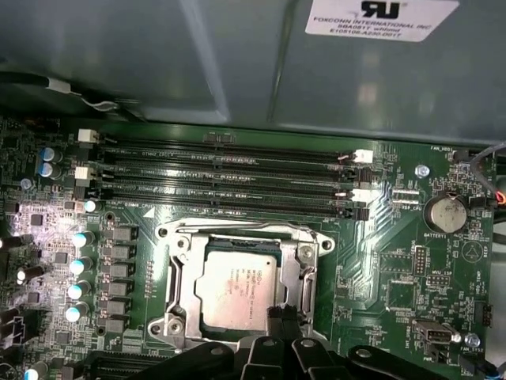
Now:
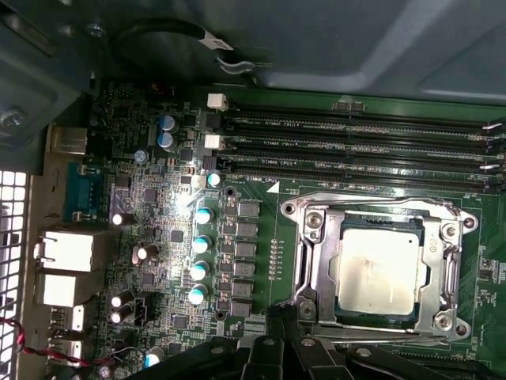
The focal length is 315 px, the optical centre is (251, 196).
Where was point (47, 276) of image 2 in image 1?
out of view
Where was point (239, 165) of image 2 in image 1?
[116, 193]
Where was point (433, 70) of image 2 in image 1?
[269, 111]
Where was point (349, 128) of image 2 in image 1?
[218, 158]
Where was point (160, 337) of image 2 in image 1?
[44, 352]
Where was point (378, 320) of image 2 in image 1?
[240, 335]
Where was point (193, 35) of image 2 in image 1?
[39, 84]
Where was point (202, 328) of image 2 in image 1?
[84, 343]
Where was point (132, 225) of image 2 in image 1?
[19, 247]
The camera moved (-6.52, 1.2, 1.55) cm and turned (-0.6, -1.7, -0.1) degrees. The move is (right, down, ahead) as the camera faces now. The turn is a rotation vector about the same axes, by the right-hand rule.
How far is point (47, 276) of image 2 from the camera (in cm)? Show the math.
In image 1: out of view, so can't triangulate
Depth by eye ≈ 14.1 cm
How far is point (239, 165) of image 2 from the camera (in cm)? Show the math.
In image 1: (116, 193)
Lens distortion: small
With the camera's turn undone = (116, 193) rotated by (0.6, 1.7, 0.1) degrees = (127, 190)
Parallax in x = 127 - 239 = -112 px
Pixels from centre = 127 - 251 = -124 px
Depth = (focal length * move right - pixels from centre * move ahead) / parallax = (315 * (-6.52) - (-124) * 1.55) / (-112) = (-2053.8 - (-192.2)) / (-112) = -1861.6 / (-112) = 16.6 cm
